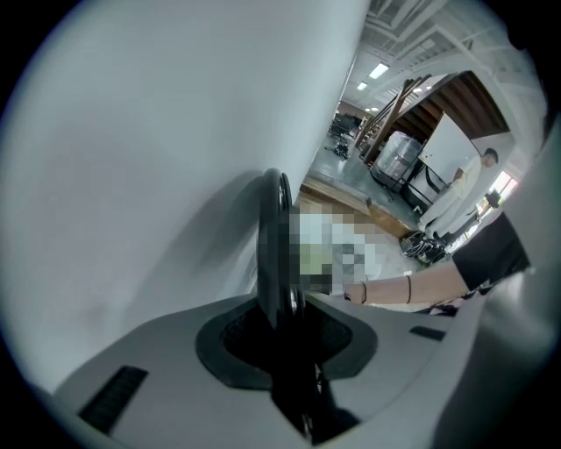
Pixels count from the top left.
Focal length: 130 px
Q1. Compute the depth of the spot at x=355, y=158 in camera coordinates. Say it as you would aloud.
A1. ten feet

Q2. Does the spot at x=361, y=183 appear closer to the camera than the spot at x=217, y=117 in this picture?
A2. no

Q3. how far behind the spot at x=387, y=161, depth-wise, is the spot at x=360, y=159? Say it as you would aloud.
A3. four feet

